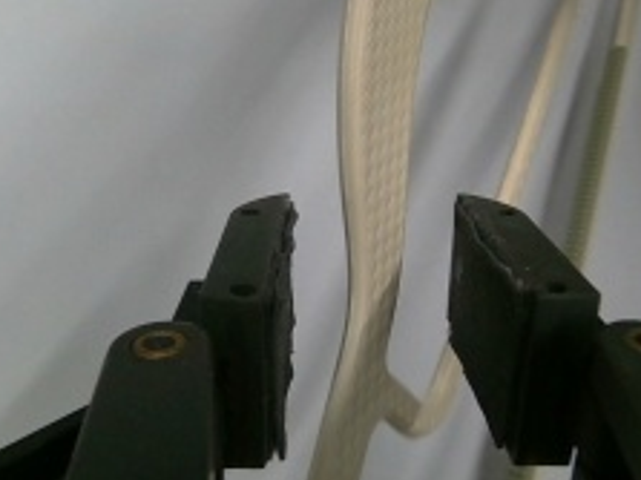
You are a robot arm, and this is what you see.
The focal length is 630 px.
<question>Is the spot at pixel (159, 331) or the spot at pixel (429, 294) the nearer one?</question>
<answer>spot at pixel (159, 331)</answer>
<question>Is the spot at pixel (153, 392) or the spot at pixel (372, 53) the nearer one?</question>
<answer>spot at pixel (153, 392)</answer>
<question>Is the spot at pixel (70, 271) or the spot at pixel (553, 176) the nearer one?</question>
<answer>spot at pixel (70, 271)</answer>
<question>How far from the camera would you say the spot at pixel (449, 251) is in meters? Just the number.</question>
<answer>0.182</answer>
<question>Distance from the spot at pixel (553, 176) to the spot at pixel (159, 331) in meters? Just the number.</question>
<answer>0.156</answer>
